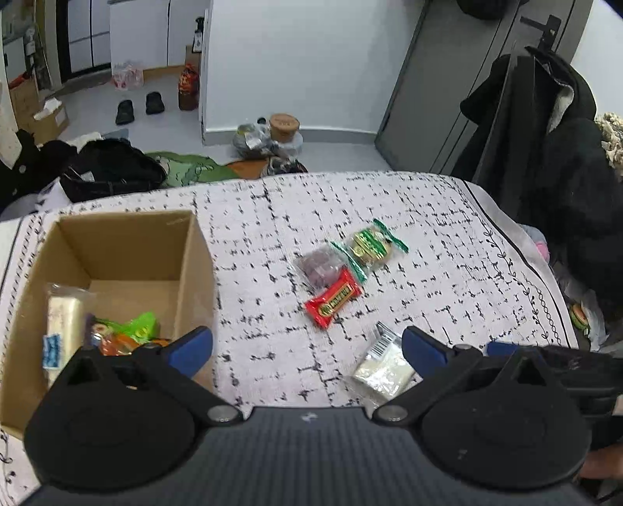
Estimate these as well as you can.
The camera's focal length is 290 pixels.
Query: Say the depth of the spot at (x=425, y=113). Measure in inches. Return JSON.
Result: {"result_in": 44.8}
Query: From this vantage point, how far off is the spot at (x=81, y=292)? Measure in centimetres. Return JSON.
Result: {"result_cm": 18.5}
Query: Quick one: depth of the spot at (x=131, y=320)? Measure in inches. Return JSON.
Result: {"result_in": 9.9}
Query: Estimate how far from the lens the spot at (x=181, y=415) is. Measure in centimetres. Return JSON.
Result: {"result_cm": 5.4}
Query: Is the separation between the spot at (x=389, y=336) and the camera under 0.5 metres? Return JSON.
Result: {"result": true}
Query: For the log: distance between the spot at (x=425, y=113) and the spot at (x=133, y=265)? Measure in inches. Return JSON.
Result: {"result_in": 52.0}
